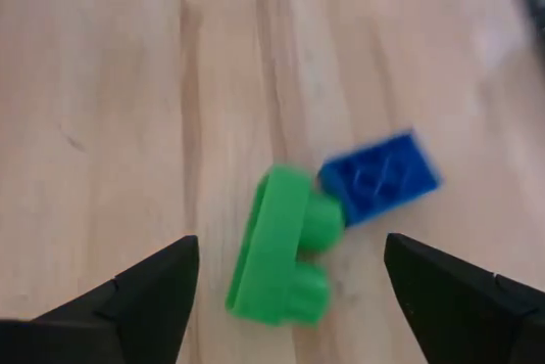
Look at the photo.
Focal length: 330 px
- If someone pokes the right side of the green brick seen at [286, 248] from the camera's perspective, does it slide closer or farther with respect to the blue brick seen at [379, 176]?
- Farther.
- Working up from the photo's lower edge, would the green brick seen at [286, 248] be met sooner than the blue brick seen at [379, 176]?
- Yes.
- Using column numbers that increase to the right, is the column of the green brick seen at [286, 248] the bigger number compared with the blue brick seen at [379, 176]?
- No.
